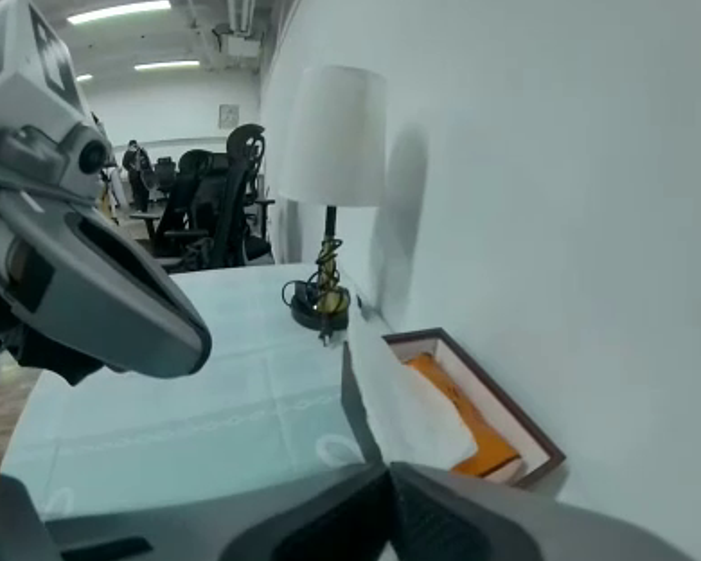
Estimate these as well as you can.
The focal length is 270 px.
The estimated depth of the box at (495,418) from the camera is 20.5 cm.
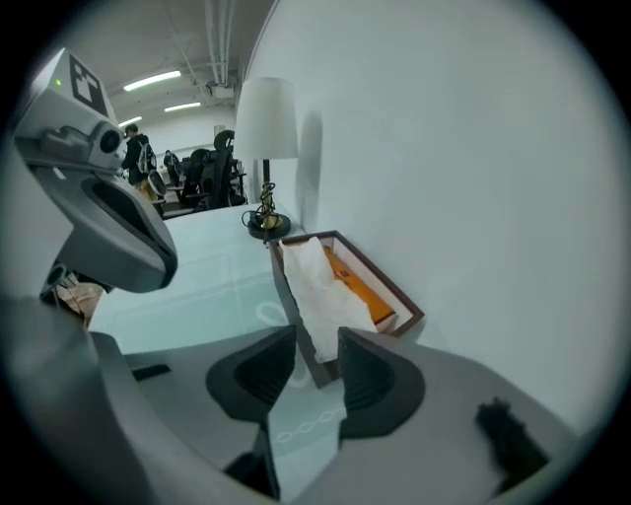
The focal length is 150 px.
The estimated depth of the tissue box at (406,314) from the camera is 15.0 cm.
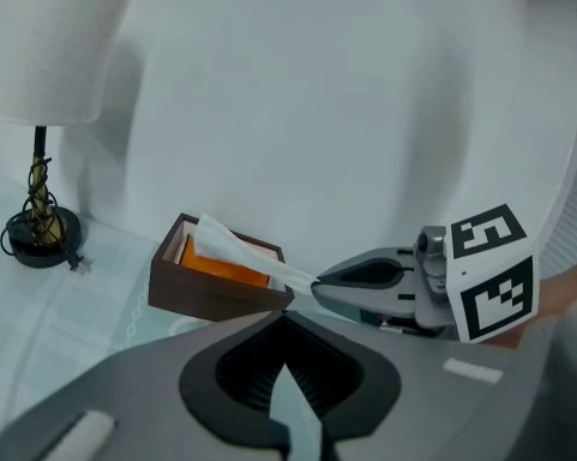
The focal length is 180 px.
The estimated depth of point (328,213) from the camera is 37.5 cm.
